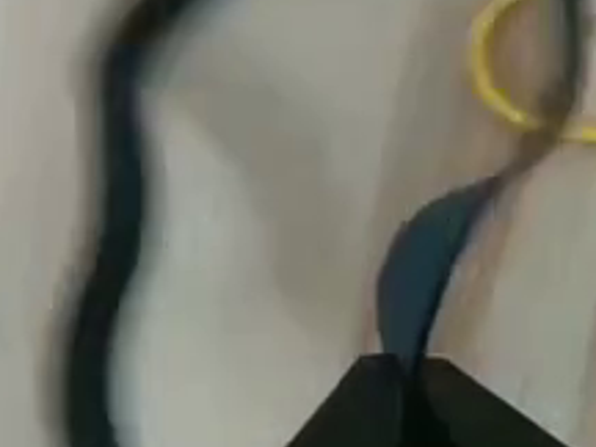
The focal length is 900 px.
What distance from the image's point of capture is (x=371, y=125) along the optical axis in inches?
6.58

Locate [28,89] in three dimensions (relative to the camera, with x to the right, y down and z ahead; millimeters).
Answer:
(-55, -27, 185)

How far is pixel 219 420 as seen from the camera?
0.606ft

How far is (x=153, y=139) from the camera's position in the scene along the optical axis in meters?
0.179

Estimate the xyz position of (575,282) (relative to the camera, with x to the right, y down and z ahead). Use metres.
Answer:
(0.051, 0.011, 0.162)

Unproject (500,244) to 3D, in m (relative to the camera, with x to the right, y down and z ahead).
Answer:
(0.038, 0.004, 0.164)

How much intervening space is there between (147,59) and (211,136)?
20mm

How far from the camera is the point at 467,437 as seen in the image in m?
0.081

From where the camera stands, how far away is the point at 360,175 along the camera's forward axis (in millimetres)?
169

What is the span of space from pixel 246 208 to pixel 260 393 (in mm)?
38

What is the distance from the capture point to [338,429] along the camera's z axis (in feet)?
0.275

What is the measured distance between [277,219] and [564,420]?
6.7 centimetres

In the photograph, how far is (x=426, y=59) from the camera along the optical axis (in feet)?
0.534

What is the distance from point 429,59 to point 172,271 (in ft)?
0.217

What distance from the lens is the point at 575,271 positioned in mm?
161

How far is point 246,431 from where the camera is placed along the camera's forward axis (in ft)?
0.602

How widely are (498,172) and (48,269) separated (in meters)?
0.095

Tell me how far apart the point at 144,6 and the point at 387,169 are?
0.187ft
